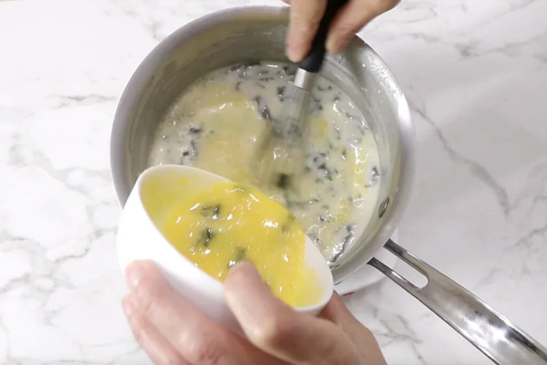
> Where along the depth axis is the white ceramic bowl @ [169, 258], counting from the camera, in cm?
around 42.0 cm
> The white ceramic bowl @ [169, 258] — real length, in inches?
around 4.8 in
